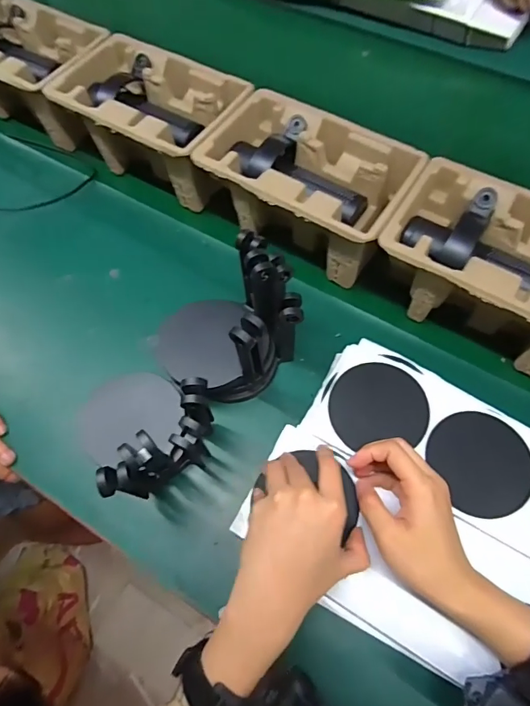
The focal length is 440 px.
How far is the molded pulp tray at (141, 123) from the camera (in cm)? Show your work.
Edges: (43, 92), (253, 87)
Physical span: about 27.8 cm
Span in pixels = sqrt((253 - 43)^2 + (92 - 87)^2) = 210 px
Distance = focal length * physical span / span in pixels = 440 * 27.8 / 210 = 58.2 cm
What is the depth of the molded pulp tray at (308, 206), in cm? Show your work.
Edges: (193, 149), (373, 254)
Physical span: about 25.0 cm
Span in pixels = sqrt((373 - 193)^2 + (254 - 149)^2) = 208 px
Distance = focal length * physical span / span in pixels = 440 * 25.0 / 208 = 52.9 cm
